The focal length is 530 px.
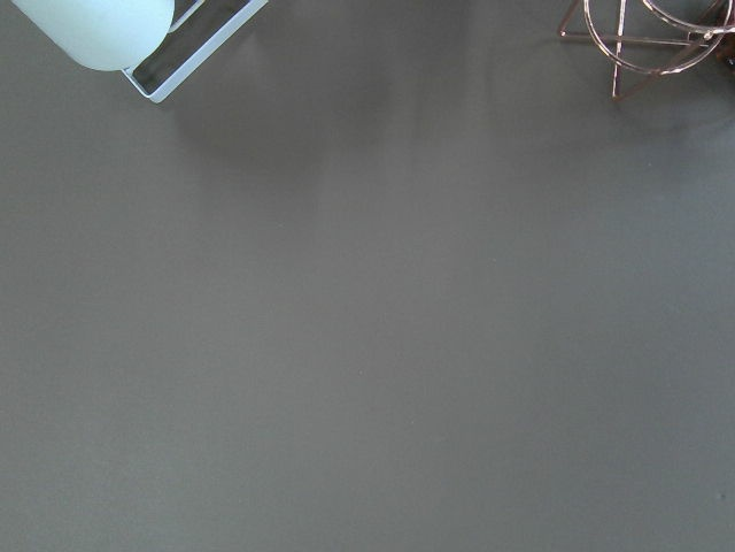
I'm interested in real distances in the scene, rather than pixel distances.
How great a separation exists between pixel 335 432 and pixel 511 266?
0.179 m

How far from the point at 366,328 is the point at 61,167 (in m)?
0.264

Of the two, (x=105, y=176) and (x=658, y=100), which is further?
(x=105, y=176)

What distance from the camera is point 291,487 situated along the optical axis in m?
0.402

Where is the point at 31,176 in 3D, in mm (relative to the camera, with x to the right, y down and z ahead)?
(-259, -79, 410)

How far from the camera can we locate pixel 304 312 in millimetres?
399

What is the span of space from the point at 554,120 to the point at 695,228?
12.6cm

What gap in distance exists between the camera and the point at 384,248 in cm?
39.4

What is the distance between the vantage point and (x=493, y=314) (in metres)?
0.390

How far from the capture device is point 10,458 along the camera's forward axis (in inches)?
16.41

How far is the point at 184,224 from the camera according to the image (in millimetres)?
403

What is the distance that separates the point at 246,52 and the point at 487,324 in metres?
0.269

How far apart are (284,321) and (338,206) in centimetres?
9.5

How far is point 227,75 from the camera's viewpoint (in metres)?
0.399

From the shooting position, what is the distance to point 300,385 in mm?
400

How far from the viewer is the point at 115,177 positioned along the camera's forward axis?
406 mm

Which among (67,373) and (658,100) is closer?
(658,100)

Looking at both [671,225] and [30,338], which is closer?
[671,225]

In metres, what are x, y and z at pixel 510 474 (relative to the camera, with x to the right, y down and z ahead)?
(0.104, 0.143, 0.392)

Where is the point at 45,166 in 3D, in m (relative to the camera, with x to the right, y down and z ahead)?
(-0.248, -0.087, 0.409)

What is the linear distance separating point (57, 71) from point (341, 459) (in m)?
0.365
